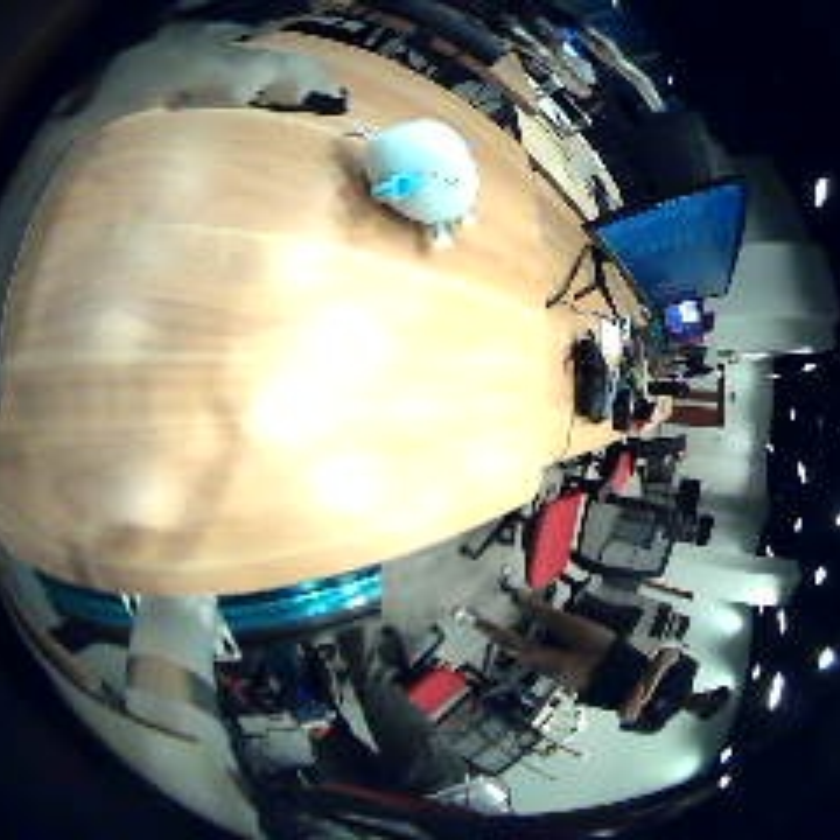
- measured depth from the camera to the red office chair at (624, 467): 175.3cm.
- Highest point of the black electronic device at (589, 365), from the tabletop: 1.6cm.
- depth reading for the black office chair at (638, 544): 288.3cm.
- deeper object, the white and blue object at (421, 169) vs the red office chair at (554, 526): The red office chair.
